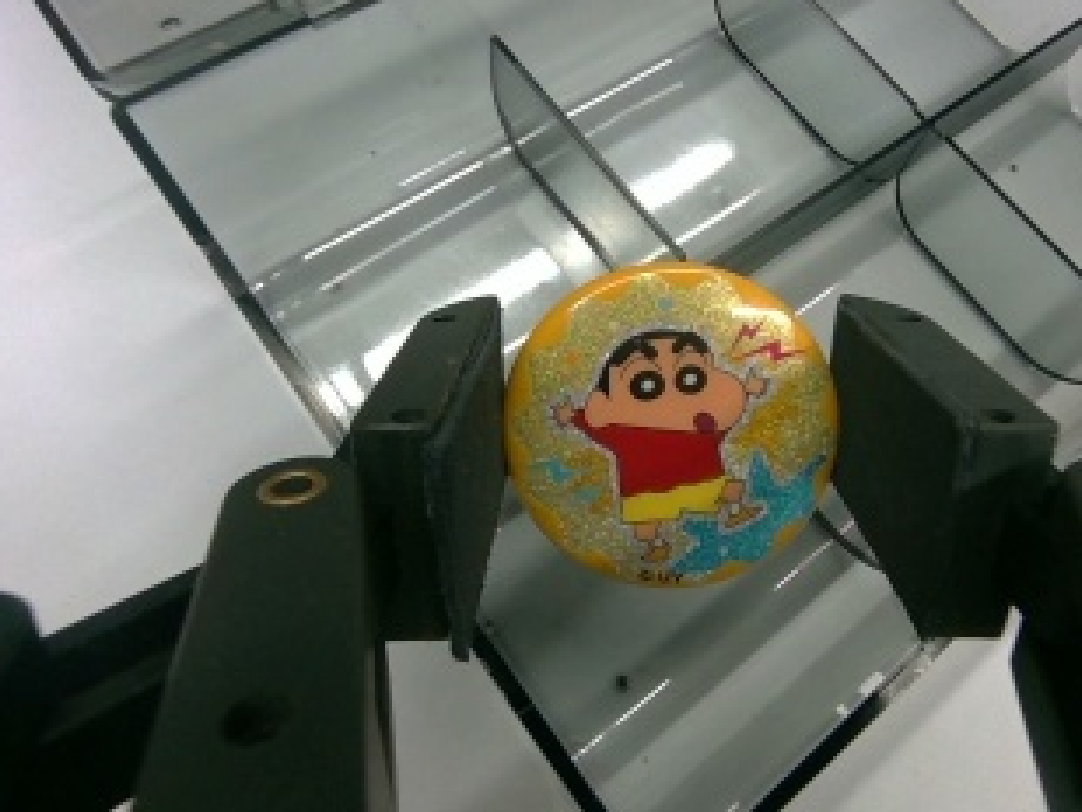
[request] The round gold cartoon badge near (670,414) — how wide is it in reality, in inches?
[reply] ~1.6 in.
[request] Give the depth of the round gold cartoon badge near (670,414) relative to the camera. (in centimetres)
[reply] ~8.9 cm.
